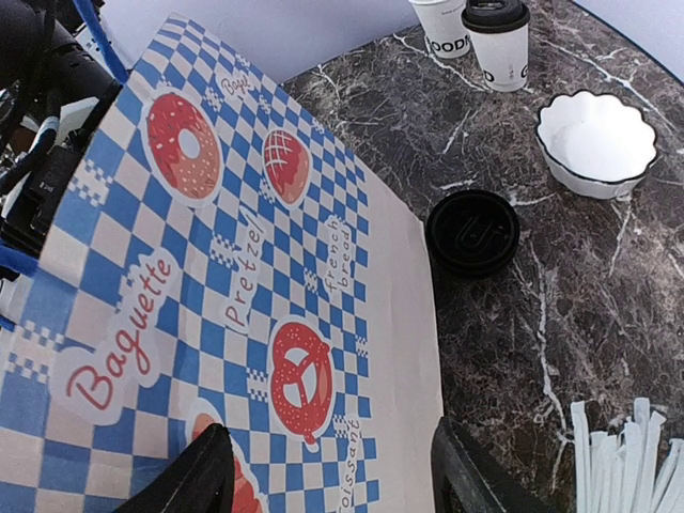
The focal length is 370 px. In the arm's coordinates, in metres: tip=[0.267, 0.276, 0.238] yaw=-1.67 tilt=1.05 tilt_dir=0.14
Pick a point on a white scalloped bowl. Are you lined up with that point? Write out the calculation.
White scalloped bowl: at (595, 142)
Where the gripper would land, going straight down: (439, 449)
Offset right in the image: about 0.234 m
Offset up in the image: about 0.275 m
Image right, in the arm's axes = (cos(yaw), sin(yaw)) = (cos(-1.67), sin(-1.67)) = (-0.099, -0.995)
Image up, in the arm's axes = (-sin(yaw), cos(yaw)) = (0.995, -0.099)
Move = offset right * image right + offset up * image up = 0.234 * (-0.099, -0.995) + 0.275 * (0.995, -0.099) = (0.250, -0.260) m
Target = tip + move = (0.267, 0.276) + (0.250, -0.260) = (0.517, 0.016) m
Distance to move = sqrt(0.250^2 + (-0.260)^2) = 0.361 m
Lined up (within 0.02 m)? 0.361 >= 0.02, so no
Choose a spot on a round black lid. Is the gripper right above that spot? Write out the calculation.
Round black lid: at (472, 232)
Where the gripper would land, going straight down: (439, 449)
Offset right in the image: about 0.059 m
Offset up in the image: about 0.190 m
Image right, in the arm's axes = (cos(yaw), sin(yaw)) = (cos(-1.67), sin(-1.67)) = (-0.099, -0.995)
Image up, in the arm's axes = (-sin(yaw), cos(yaw)) = (0.995, -0.099)
Move = offset right * image right + offset up * image up = 0.059 * (-0.099, -0.995) + 0.190 * (0.995, -0.099) = (0.183, -0.078) m
Target = tip + move = (0.267, 0.276) + (0.183, -0.078) = (0.450, 0.198) m
Distance to move = sqrt(0.183^2 + (-0.078)^2) = 0.199 m
Lined up (within 0.02 m)? 0.199 >= 0.02, so no
